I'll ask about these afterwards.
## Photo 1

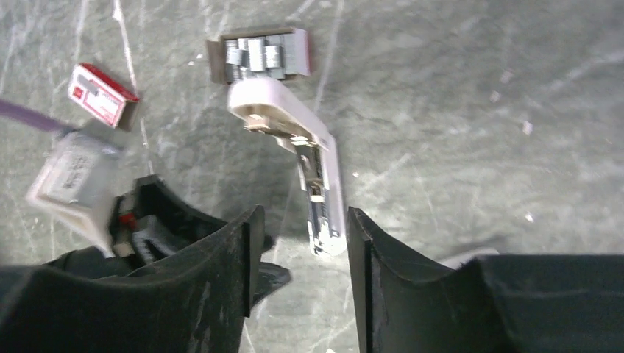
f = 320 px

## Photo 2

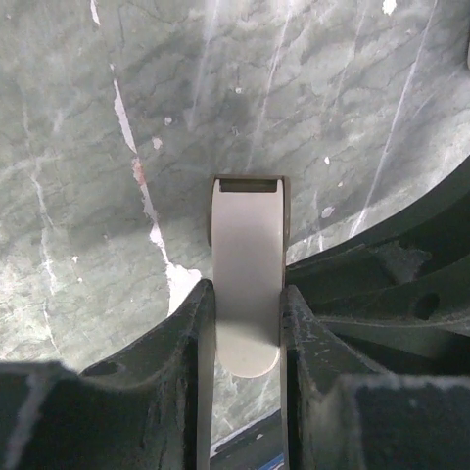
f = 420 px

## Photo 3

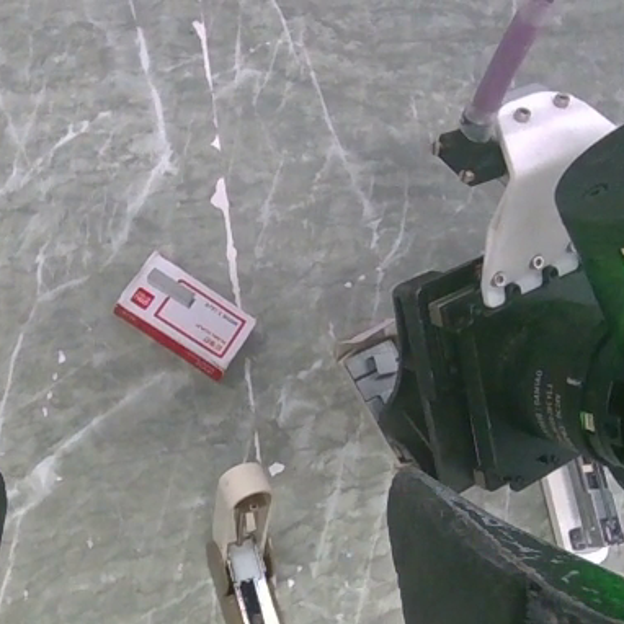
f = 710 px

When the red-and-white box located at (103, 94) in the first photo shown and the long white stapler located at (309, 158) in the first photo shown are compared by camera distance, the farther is the red-and-white box.
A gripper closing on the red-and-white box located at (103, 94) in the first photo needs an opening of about 42 mm.
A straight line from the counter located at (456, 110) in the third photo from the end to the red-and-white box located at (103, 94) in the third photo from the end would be 319 mm long.
